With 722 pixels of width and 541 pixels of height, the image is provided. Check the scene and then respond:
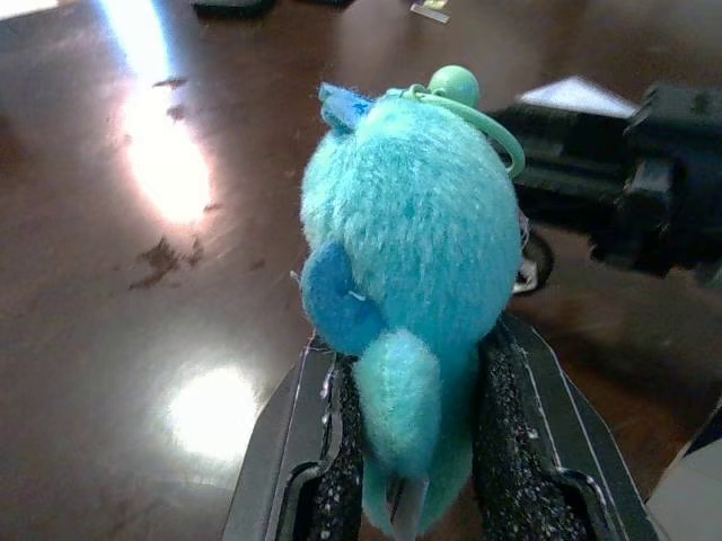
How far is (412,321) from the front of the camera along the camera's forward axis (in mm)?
79

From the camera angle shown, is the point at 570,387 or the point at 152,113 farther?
the point at 152,113

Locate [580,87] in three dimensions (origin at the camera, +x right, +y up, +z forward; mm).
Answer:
(152, 132, 332)

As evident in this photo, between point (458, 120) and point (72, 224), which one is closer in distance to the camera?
point (458, 120)

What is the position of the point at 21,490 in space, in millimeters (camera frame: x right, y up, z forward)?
(-119, -75, 162)

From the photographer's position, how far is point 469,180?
0.269 feet

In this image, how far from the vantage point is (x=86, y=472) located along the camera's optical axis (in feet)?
0.54

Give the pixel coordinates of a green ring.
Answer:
(476, 115)

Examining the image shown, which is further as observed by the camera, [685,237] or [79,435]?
[79,435]

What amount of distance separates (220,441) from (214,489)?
17 mm

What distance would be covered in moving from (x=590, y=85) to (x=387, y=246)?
327mm

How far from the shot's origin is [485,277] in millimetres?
81

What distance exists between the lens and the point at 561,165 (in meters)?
0.15

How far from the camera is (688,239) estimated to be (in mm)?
139

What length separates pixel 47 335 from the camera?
0.679 feet

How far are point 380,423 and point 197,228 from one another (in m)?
0.20

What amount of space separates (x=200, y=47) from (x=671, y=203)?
41.0 centimetres

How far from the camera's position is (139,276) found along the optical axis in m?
0.23
